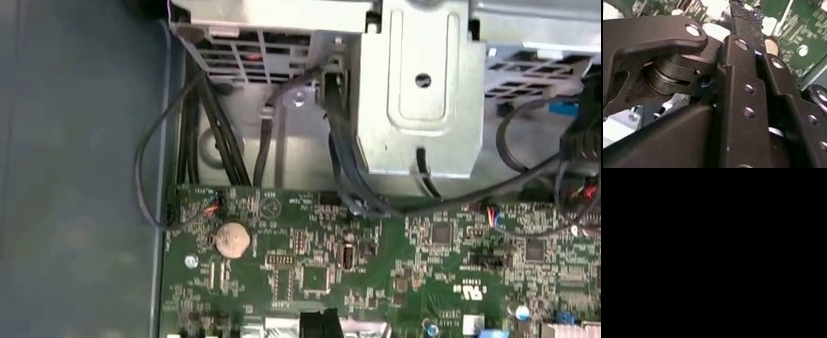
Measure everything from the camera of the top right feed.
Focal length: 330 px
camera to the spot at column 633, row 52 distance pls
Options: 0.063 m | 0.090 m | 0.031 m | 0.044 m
0.090 m
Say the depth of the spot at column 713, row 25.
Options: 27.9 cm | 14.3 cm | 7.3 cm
14.3 cm
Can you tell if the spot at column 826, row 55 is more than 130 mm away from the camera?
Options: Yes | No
Yes
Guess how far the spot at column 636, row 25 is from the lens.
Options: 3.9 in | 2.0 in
3.9 in
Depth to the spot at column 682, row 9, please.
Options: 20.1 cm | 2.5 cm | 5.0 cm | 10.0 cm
20.1 cm
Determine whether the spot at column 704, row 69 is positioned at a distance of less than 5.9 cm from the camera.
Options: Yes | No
No
